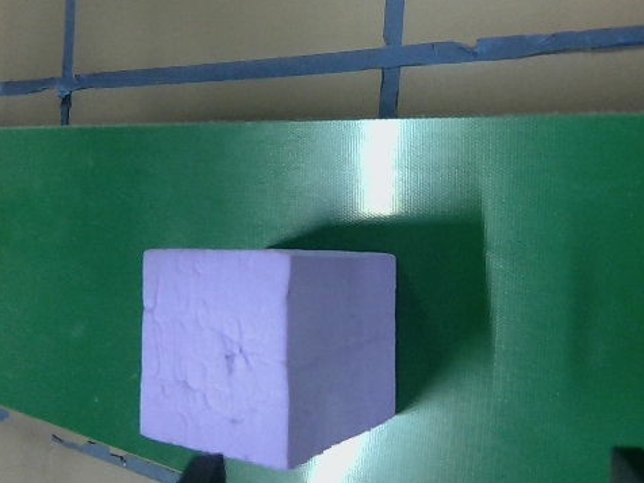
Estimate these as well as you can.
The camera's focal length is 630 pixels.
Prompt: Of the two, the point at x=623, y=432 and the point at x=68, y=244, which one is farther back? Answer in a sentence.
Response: The point at x=68, y=244 is farther.

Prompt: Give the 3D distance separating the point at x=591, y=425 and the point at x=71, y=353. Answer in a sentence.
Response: The distance is about 9.6 in.

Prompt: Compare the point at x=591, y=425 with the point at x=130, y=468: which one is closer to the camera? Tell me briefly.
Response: The point at x=591, y=425, I think.

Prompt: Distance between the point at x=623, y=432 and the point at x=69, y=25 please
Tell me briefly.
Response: Estimated: 16.0 in.

